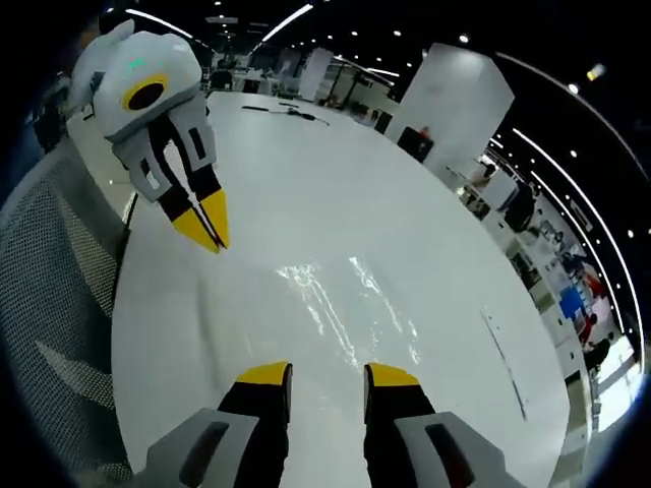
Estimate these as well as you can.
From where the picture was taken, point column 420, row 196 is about 66.4 cm away.
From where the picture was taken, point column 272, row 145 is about 49.6 cm away.
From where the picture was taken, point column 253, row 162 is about 40.6 cm away.
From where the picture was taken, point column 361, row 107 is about 428.9 cm away.
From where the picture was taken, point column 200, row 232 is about 14.9 cm away.
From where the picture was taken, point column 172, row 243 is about 21.2 cm away.
